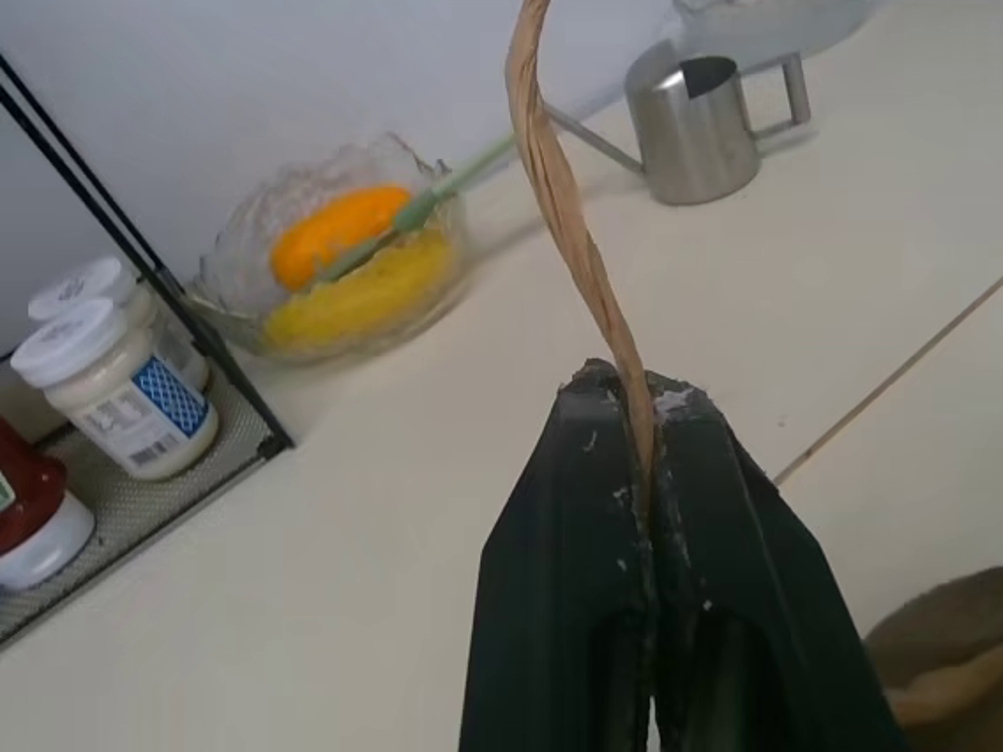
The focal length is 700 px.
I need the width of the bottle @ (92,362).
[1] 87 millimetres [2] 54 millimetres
[2] 54 millimetres
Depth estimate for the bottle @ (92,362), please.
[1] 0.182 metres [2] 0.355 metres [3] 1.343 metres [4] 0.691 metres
[2] 0.355 metres
